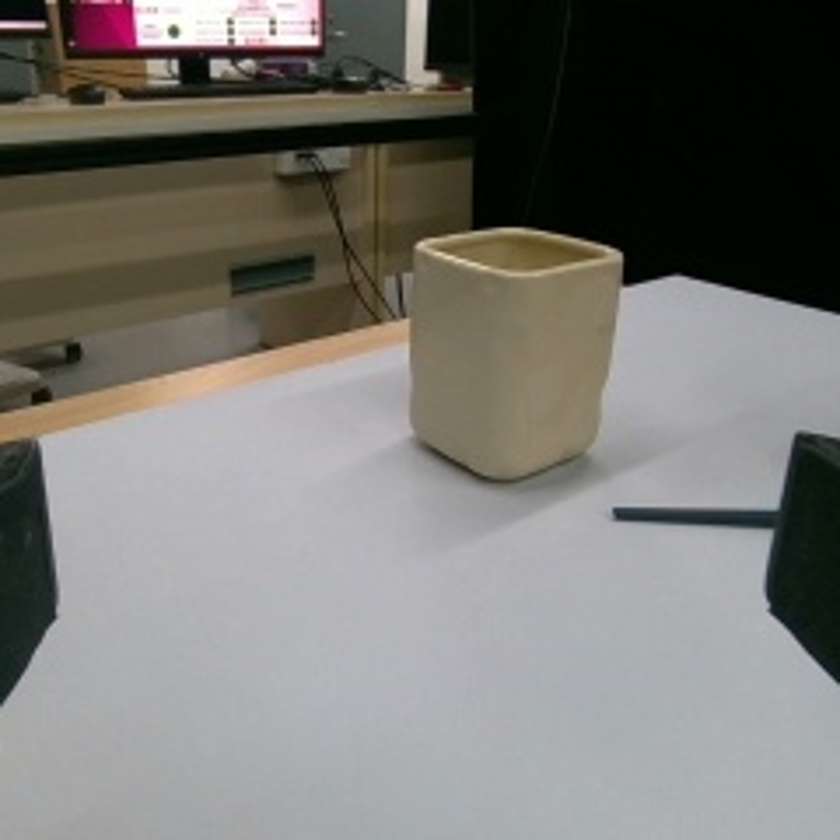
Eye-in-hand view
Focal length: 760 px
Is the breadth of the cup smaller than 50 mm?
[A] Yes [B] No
B
